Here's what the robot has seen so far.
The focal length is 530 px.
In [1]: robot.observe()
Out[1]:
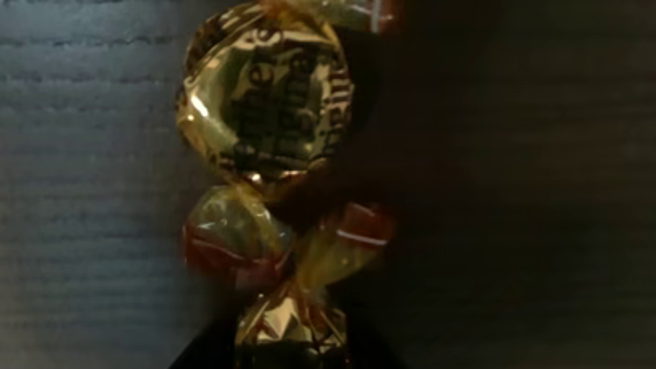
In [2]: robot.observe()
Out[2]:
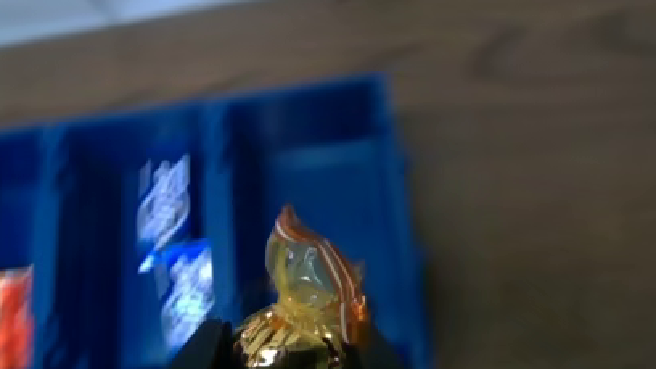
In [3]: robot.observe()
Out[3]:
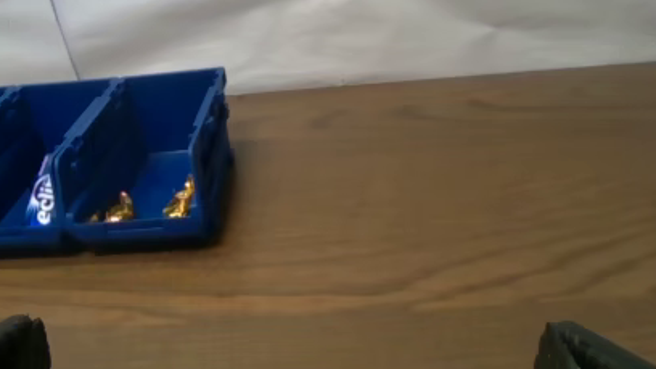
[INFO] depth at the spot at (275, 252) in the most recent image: 37.4 centimetres
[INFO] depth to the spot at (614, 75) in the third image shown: 57.8 centimetres
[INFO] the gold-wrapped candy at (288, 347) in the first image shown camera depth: 7.8 centimetres
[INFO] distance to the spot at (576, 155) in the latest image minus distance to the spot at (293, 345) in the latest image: 14.9 centimetres
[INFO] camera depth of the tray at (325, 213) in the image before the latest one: 35.2 centimetres
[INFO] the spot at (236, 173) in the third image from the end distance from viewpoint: 6.6 centimetres
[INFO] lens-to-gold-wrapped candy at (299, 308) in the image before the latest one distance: 8.6 centimetres
